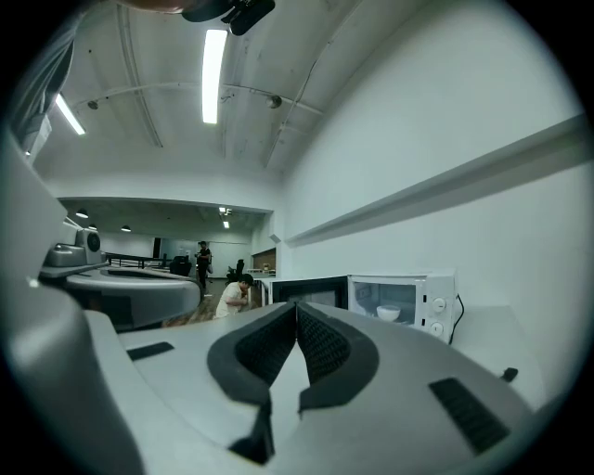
What's the length of the vector from pixel x=204, y=224 to pixel x=356, y=194?
[A] 4 ft
[B] 16 ft
[C] 33 ft
[D] 8 ft
[B] 16 ft
What's the depth of pixel x=287, y=251 in this frame?
[A] 2 ft
[B] 5 ft
[C] 16 ft
[D] 9 ft
[D] 9 ft
Give the depth of pixel x=180, y=184 relative to the camera.
[A] 10 ft
[B] 7 ft
[C] 5 ft
[D] 3 ft
[B] 7 ft
How big is the depth gap between pixel x=246, y=255 and pixel x=332, y=281?
[A] 14 ft
[B] 64 ft
[C] 30 ft
[A] 14 ft
Camera-to-pixel x=204, y=224 range?
[A] 10 ft
[B] 14 ft
[B] 14 ft
How far does the camera sit from pixel x=399, y=233? A rough figure will do.
3 ft.
What's the distance to pixel x=356, y=194 from the camera position?
[A] 5 ft
[B] 3 ft
[B] 3 ft
